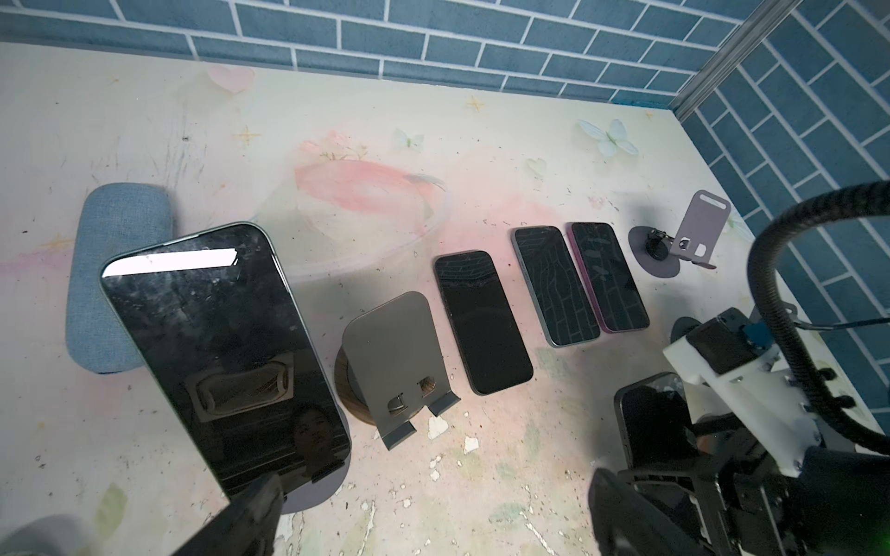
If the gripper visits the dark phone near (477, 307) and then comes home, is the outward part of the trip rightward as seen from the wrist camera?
yes
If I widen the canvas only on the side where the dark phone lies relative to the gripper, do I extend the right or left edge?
right
